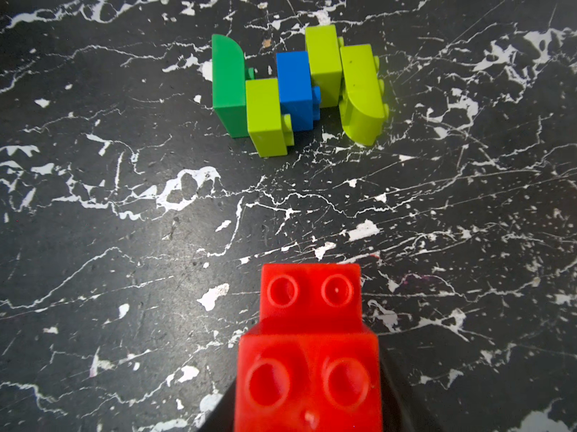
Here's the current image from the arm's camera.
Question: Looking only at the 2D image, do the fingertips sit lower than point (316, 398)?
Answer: Nope

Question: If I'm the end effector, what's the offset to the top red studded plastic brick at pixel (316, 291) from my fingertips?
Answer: 0.2 cm to the left, 3.7 cm up and 0.6 cm back

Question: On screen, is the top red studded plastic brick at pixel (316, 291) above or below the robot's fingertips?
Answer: Above

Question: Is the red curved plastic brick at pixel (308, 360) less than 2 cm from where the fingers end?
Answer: Nope

